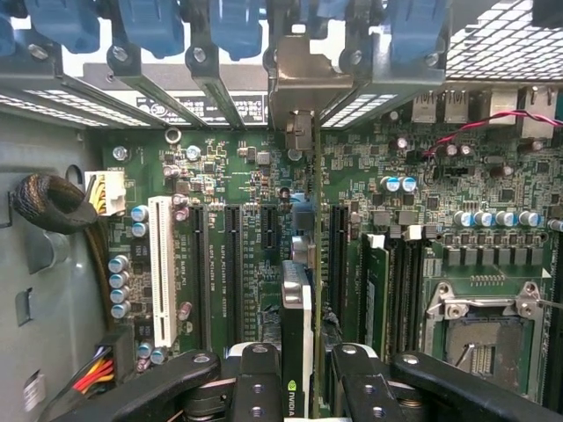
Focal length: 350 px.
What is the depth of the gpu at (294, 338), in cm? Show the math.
Real span ≈ 1.2 cm
Edges: (281, 338), (312, 338)
Span in the image = 312 − 281 = 31 px
Distance from the camera = focal length × real span ÷ span in the image = 350 × 1.2 ÷ 31 = 13.5 cm
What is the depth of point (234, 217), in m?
0.202
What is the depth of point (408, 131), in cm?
19.9
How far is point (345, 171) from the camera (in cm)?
20.3
